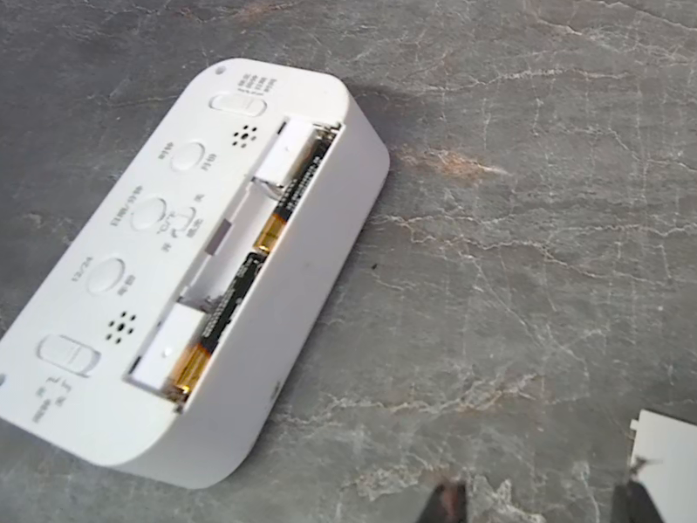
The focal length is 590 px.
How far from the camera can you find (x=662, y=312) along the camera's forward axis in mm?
188

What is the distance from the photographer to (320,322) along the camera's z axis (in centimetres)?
24.6

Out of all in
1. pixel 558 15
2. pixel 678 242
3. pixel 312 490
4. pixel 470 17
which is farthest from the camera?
pixel 470 17

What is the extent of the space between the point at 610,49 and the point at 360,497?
7.82 inches

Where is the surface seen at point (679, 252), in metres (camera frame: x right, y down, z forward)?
(0.120, -0.002, 0.193)

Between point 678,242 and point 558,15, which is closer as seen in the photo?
point 678,242

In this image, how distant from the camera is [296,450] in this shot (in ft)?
0.749

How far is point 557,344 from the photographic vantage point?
20.1cm

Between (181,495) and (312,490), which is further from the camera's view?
(181,495)

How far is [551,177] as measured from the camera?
0.749ft

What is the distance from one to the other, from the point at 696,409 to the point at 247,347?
148 mm

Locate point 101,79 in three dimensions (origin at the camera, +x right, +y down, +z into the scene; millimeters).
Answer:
(-128, -96, 371)

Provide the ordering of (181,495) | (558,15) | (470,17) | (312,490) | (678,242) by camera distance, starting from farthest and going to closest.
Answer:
(470,17) → (558,15) → (181,495) → (312,490) → (678,242)

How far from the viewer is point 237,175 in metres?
0.230

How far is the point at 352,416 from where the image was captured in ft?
0.736

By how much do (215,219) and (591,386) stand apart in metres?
0.139

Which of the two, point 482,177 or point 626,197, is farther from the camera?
point 482,177

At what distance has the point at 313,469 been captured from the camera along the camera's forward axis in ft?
0.730

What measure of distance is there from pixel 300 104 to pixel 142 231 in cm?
6.7

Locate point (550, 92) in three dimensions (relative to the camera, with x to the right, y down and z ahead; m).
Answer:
(0.089, -0.071, 0.246)

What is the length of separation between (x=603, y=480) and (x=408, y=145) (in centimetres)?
15.3

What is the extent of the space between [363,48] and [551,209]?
0.137 meters

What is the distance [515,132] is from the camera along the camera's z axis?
24.5cm
